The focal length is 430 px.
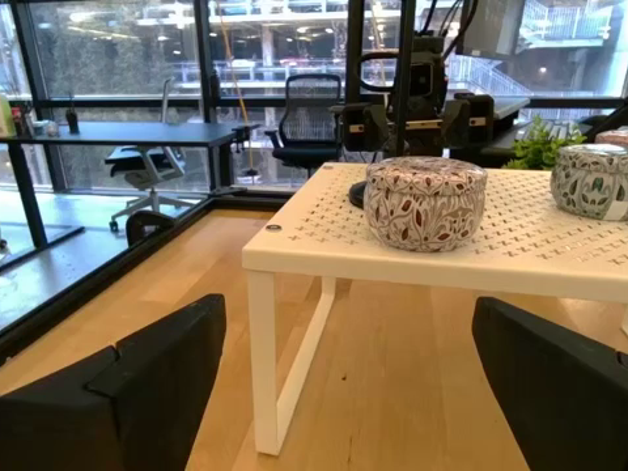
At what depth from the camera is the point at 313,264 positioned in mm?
225

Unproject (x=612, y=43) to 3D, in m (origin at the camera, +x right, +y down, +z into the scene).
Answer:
(2.092, -1.343, 2.970)

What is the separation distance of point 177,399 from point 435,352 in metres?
0.363

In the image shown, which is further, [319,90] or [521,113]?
[319,90]

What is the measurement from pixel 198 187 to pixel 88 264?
1110 millimetres

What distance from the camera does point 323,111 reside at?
129.11 inches

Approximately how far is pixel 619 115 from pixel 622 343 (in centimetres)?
39.7

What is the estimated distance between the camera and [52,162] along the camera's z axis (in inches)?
143.66

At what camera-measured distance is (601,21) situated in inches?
115.44

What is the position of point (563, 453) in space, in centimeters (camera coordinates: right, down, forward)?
(4.4, 3.8, 7.4)

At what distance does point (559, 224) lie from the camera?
0.271 metres

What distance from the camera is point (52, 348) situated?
399mm

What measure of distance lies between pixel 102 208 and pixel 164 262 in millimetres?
3307

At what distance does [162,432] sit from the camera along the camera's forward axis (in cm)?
7.3

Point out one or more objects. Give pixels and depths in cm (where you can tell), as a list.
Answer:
- standing desk [83, 131]
- office chair [308, 124]: 332.8 cm

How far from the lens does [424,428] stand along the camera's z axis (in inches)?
12.31

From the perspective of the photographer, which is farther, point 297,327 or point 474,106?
point 474,106

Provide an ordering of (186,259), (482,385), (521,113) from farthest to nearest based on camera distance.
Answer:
(521,113)
(186,259)
(482,385)
